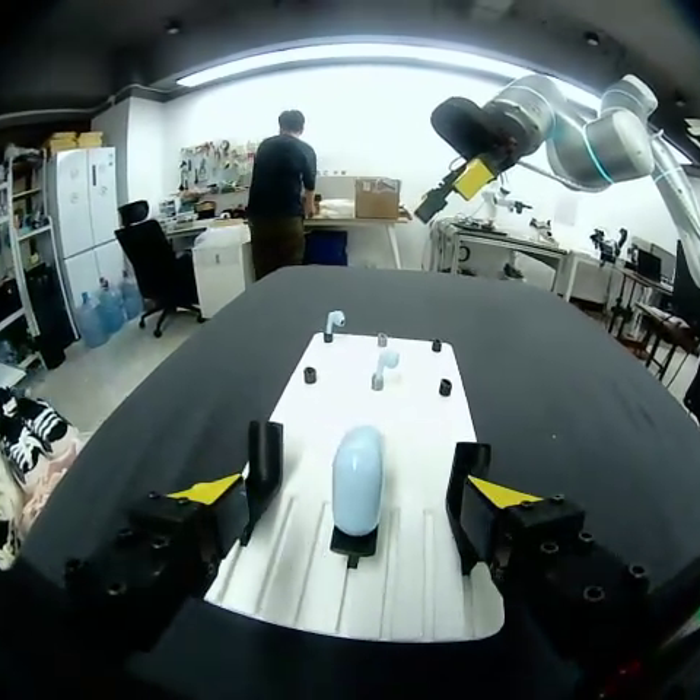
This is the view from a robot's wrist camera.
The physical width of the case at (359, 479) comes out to 2.2 centimetres.
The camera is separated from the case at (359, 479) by 12.4 centimetres.
